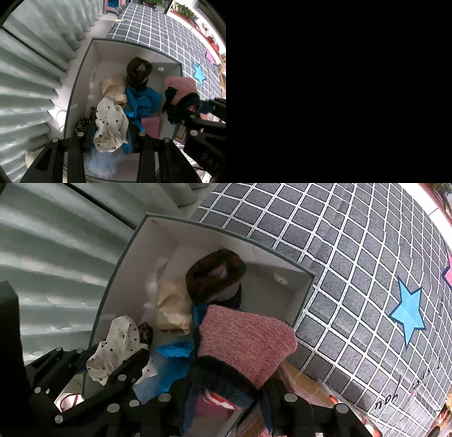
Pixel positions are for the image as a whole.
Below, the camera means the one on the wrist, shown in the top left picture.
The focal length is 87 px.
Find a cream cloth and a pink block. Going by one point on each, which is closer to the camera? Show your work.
Cream cloth: pixel (113, 87), depth ≈ 19.1 cm
Pink block: pixel (150, 125), depth ≈ 17.0 cm
Depths: 17.0 < 19.1
Answer: pink block
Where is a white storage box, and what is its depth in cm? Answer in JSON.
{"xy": [84, 78], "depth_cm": 16.7}
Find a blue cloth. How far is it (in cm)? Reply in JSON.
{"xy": [142, 101], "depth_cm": 18.0}
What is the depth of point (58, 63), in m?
0.621
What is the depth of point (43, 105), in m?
0.609
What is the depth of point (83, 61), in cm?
14.0
